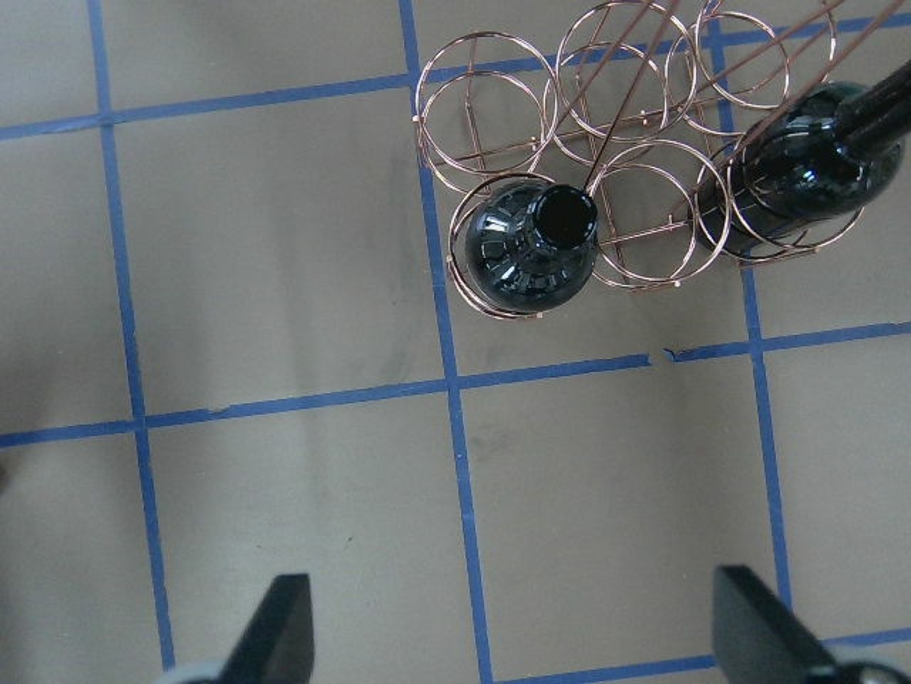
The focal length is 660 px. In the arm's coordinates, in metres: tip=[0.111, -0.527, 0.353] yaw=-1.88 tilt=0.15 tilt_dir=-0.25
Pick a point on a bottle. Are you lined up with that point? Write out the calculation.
Bottle: at (507, 250)
Where the gripper would land: (481, 443)
Offset right in the image: about 0.012 m
Offset up in the image: about 0.115 m
Image right, in the arm's axes = (cos(yaw), sin(yaw)) = (cos(-1.88), sin(-1.88)) = (-0.304, -0.953)
Image up, in the arm's axes = (-sin(yaw), cos(yaw)) = (0.953, -0.304)
Move = offset right * image right + offset up * image up = 0.012 * (-0.304, -0.953) + 0.115 * (0.953, -0.304) = (0.106, -0.046) m
New position = tip + move = (0.111, -0.527) + (0.106, -0.046) = (0.217, -0.573) m
Length of the move = sqrt(0.106^2 + (-0.046)^2) = 0.116 m
Lined up (within 0.02 m)? 0.116 >= 0.02, so no
